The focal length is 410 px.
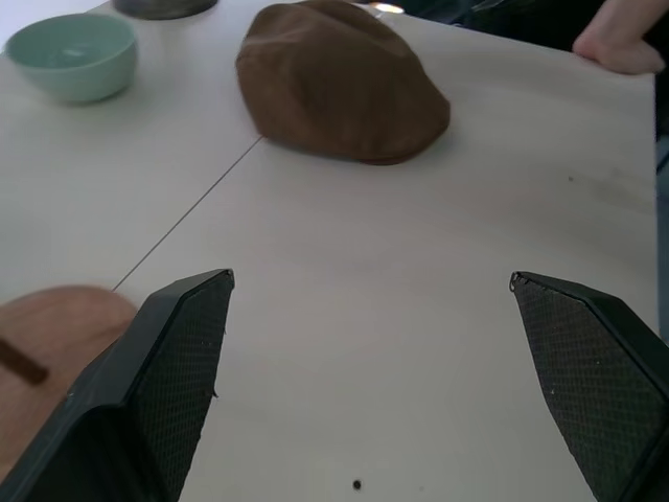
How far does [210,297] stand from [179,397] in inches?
0.91

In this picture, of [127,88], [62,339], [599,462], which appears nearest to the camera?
[599,462]

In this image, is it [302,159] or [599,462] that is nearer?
[599,462]

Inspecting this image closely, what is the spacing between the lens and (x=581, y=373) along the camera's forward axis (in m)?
0.076

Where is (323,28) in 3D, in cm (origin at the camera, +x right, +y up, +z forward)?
(-1.1, 22.3, 40.7)

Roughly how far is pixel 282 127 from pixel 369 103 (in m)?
0.089

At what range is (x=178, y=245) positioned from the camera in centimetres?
34.3

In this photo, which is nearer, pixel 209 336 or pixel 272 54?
pixel 209 336

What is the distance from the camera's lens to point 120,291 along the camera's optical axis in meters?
0.311

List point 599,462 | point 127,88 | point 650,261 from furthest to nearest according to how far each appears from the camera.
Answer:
point 127,88
point 650,261
point 599,462

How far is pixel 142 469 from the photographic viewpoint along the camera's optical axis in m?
0.062

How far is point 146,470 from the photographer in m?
0.062

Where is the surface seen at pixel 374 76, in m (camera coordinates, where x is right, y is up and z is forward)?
(0.040, 0.175, 0.409)

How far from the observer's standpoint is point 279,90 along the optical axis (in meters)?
0.395

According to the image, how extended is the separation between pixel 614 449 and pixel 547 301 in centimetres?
3.0

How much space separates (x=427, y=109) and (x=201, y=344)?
406 mm

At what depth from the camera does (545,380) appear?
0.292 ft

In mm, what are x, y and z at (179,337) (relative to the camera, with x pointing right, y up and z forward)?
(-27, -15, 70)

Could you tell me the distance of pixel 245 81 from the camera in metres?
0.407

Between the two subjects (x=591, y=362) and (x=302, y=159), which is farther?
(x=302, y=159)

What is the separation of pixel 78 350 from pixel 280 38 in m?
0.330

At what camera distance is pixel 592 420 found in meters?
0.073
